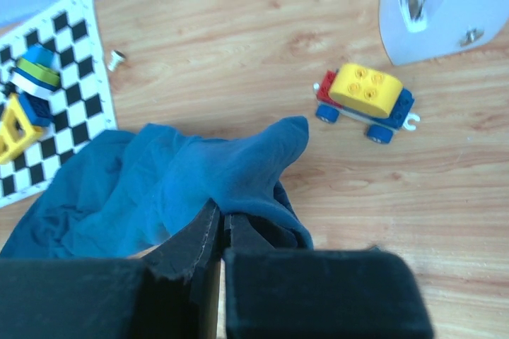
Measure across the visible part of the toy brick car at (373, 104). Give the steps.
True size ≈ 11.1 cm
Opposite edges: (320, 83), (412, 120)
Size in the image = √((412 − 320)² + (120 − 83)²) = 99 px
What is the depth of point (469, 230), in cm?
31.9
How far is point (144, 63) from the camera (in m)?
0.48
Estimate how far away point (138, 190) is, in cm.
35.4
